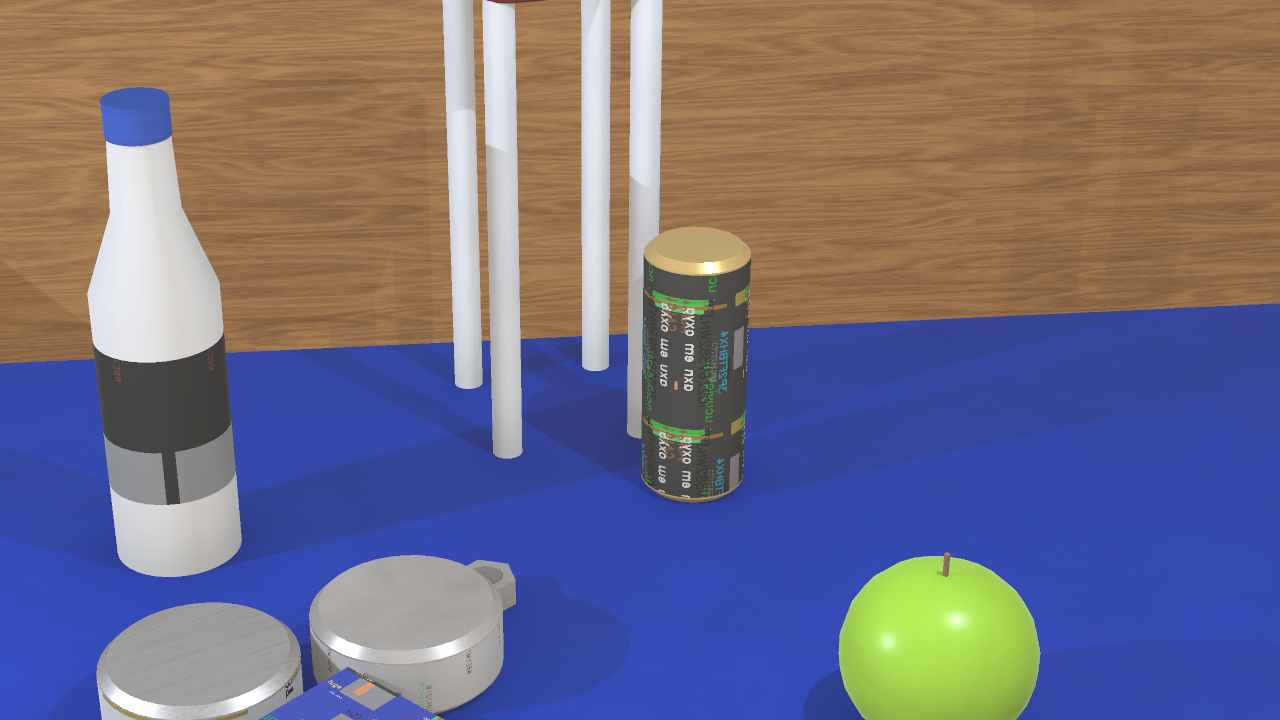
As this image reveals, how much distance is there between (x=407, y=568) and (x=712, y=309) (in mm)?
198

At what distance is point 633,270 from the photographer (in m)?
1.095

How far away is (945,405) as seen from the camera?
1.175m

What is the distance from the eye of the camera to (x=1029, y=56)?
138.9 cm

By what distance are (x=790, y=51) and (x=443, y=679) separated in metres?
0.603

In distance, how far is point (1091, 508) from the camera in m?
1.075

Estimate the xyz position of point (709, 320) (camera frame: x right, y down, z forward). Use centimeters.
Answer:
(3.4, -1.9, 102.7)

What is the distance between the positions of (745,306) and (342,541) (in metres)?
0.231

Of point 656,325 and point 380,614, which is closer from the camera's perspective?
point 380,614

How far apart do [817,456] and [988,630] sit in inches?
10.94

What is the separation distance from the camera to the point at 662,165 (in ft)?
4.561

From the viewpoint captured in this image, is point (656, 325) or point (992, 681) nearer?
point (992, 681)

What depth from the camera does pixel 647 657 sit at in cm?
95.2

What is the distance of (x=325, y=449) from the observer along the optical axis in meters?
1.122

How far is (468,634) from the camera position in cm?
90.5

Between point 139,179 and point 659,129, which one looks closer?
point 139,179

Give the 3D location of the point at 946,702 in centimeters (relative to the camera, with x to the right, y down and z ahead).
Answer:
(12.4, 13.9, 85.0)

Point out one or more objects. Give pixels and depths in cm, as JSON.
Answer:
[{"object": "can", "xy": [411, 629], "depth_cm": 90.8}]
